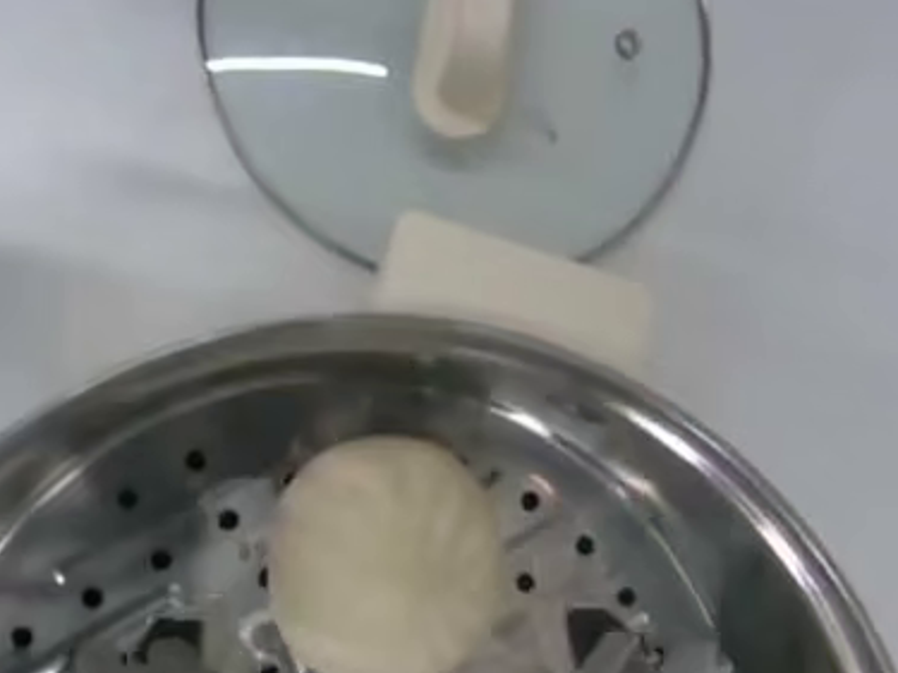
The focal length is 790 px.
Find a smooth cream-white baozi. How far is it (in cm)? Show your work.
Location: (389, 587)
Edges: (271, 562), (499, 562)
Apparent size = 499 − 271 = 228 px
Physical size ≈ 6.6 cm
Distance = focal length × physical size / apparent size = 790 × 6.6 / 228 = 22.9 cm
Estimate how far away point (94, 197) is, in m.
0.41
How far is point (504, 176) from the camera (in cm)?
42.3
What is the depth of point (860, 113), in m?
0.45
